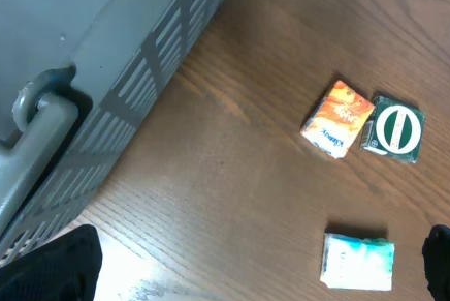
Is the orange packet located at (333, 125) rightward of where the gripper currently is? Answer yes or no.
yes
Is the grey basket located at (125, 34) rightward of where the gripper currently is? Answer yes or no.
no
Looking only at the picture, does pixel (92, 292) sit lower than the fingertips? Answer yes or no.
yes
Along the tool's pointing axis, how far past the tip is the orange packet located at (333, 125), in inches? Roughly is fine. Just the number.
10
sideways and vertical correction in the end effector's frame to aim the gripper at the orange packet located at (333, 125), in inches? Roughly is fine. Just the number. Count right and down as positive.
(3, 4)
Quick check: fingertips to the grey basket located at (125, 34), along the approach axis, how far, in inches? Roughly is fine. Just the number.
4
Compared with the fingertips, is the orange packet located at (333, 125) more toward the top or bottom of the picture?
top
